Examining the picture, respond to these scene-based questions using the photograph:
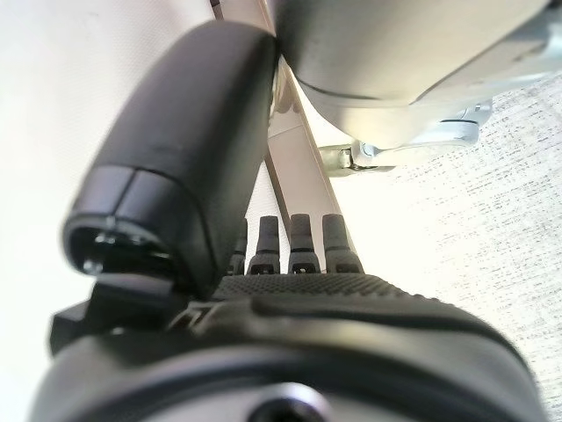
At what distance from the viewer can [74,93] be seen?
32.8 centimetres

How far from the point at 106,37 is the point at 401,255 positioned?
0.624 m

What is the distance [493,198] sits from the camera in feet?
1.610

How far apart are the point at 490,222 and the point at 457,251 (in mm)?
78

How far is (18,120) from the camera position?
0.302m

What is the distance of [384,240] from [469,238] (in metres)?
0.150

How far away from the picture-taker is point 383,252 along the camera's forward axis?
22.07 inches

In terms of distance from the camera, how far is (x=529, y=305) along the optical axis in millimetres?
489

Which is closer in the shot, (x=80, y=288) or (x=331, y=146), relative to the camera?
(x=80, y=288)

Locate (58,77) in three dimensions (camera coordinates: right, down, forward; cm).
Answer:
(-24.5, -16.0, 32.2)

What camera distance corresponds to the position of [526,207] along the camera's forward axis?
47.6 centimetres

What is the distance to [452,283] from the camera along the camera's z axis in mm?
527

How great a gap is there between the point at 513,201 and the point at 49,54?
756 mm

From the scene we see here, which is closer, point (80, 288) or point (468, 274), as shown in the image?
point (80, 288)

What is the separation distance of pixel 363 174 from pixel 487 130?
8.81 inches

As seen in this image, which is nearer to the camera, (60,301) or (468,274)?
(60,301)

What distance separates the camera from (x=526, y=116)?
46.1 cm

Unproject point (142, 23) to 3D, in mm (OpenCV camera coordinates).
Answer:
(-166, -264, 377)

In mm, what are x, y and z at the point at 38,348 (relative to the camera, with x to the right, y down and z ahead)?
(-278, 175, 330)

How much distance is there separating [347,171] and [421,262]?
237mm

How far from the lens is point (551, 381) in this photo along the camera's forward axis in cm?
48.6
